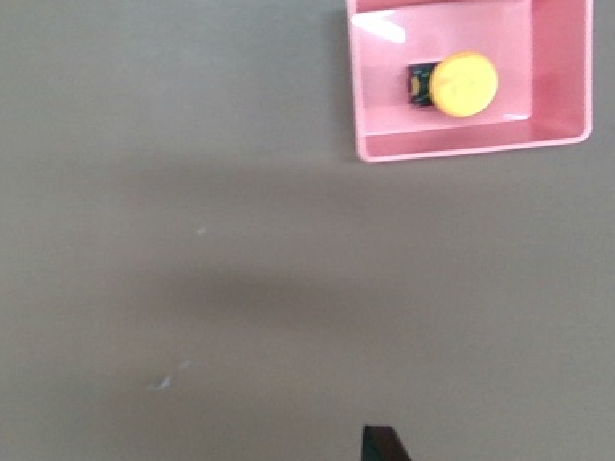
After spinning the image a full circle, would the pink bin @ 527,15 lie right or left of centre?

right

From the camera's perspective, should a hand pushing the yellow button @ 463,84 sideways toward the gripper start on its left or right side?

right

For 'the gripper does not have the yellow button @ 463,84 on its ___ side' to be accurate in the camera view, which word goes in the blank, left or right?

left

Would the pink bin @ 527,15 sit on the right once the photo is rotated through 180 degrees?

no

